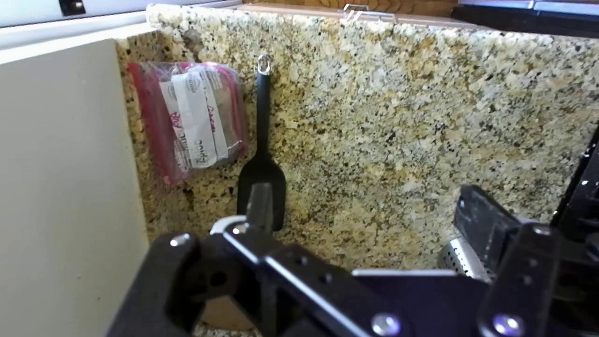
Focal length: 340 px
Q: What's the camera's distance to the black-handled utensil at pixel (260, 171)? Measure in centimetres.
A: 66.2 cm
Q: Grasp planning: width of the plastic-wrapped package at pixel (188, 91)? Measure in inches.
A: 6.2 in
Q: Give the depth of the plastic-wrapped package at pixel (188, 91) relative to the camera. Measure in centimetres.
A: 52.1 cm
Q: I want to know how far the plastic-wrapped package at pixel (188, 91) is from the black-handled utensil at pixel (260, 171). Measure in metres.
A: 0.209 m
